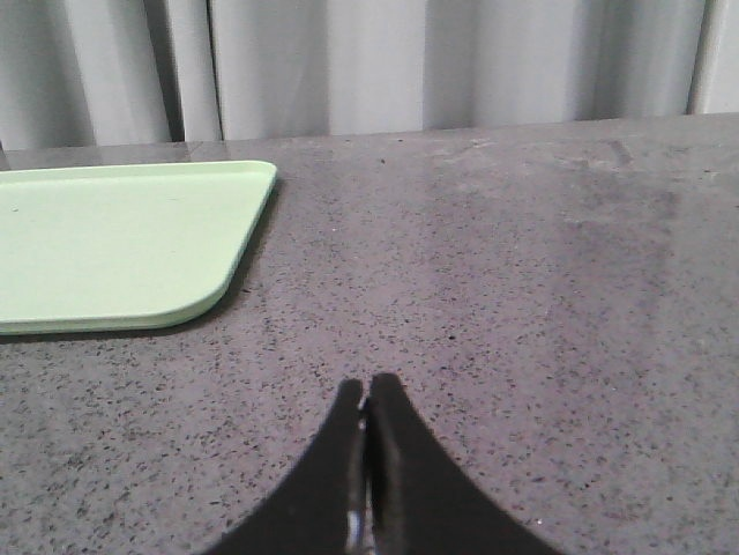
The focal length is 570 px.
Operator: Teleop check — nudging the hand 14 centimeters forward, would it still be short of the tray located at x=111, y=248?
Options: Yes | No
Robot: Yes
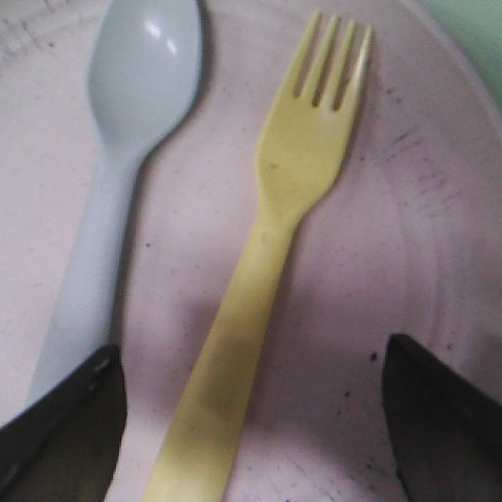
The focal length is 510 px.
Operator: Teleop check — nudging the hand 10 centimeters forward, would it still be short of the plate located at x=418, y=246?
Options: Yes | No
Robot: No
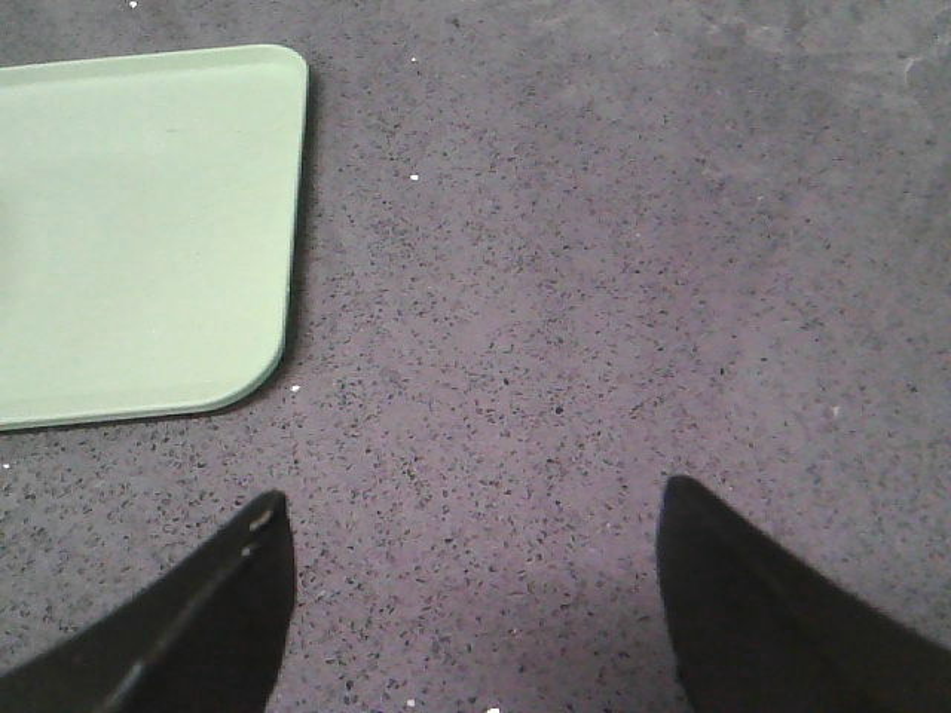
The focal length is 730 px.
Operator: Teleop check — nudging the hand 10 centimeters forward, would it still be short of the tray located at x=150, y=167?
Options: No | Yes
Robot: Yes
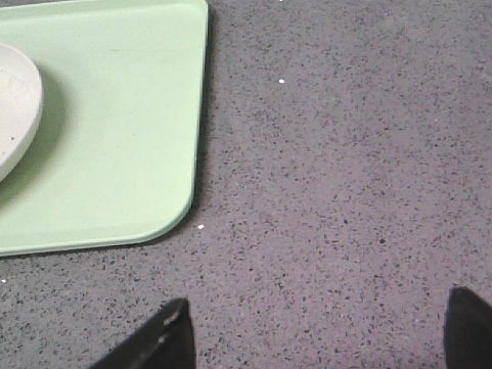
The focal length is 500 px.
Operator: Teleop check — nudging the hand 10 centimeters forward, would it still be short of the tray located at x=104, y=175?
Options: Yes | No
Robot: Yes
